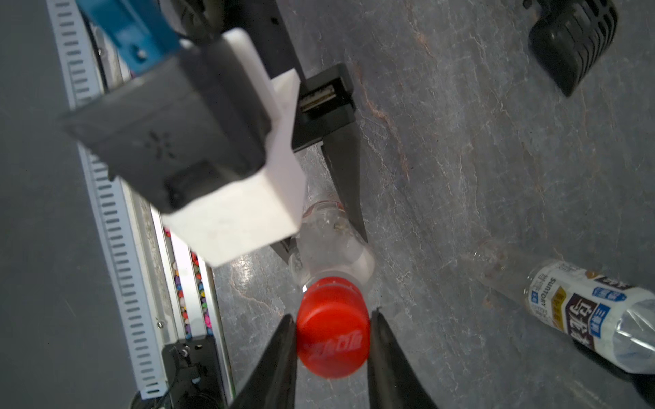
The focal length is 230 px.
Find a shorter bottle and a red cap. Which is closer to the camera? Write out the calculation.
Shorter bottle: at (601, 310), depth ~ 18.6 cm
Red cap: at (333, 313), depth ~ 8.5 cm
Comparison: 8.5 < 18.6
Closer: red cap
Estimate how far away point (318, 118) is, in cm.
12.9
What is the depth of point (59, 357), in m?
0.323
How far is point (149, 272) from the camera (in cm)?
32.0
